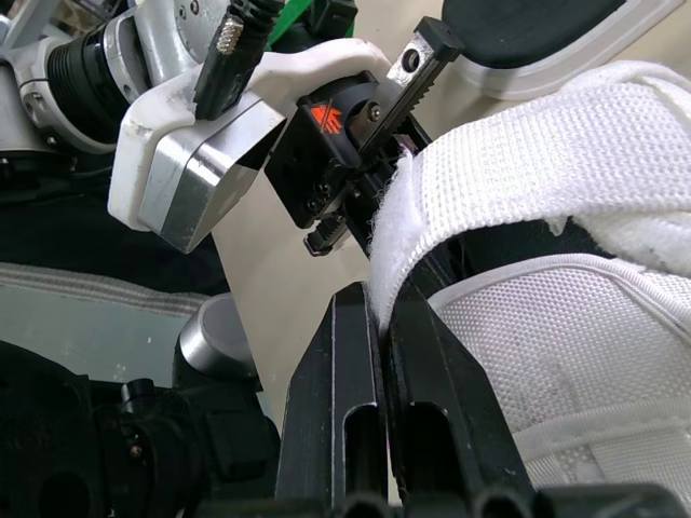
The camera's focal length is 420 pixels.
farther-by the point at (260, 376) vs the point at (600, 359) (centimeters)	15.3
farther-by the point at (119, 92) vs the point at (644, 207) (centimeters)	14.0
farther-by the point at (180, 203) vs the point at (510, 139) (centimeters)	4.5
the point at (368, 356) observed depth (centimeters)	6.8
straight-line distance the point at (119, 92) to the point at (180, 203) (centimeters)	12.5
